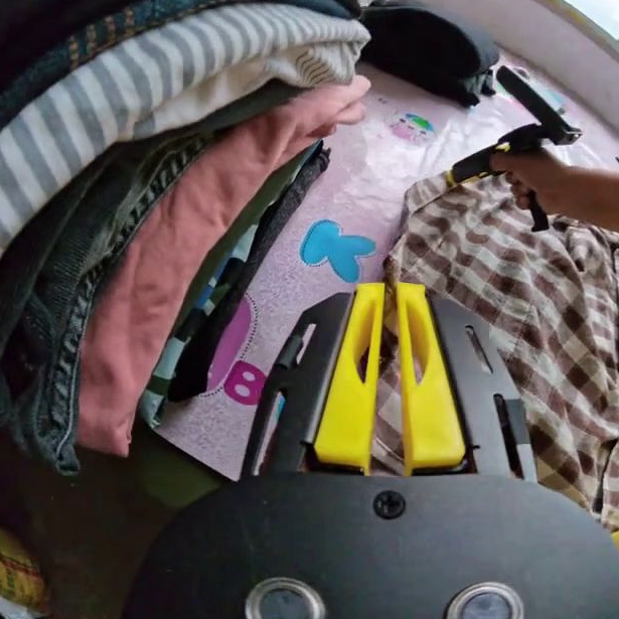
I need to know: is the point at (335, 421) nearer the camera than the point at (171, 414) is? Write 1 for yes and 0 for no.
=> 1
quick check: the point at (293, 151) or the point at (438, 452) closer to cam?
=> The point at (438, 452).
Tell me how far into the scene the point at (444, 235) sits, measured from the camera.
=> Approx. 36.1 centimetres.
For this image, determine the depth of the point at (229, 427).
=> Approx. 30.0 centimetres.
How far back from the lens is the point at (189, 433)?
=> Approx. 29.6 centimetres.
Please estimate how far the point at (335, 421) lies from the point at (171, 414).
=> Approx. 29.8 centimetres.
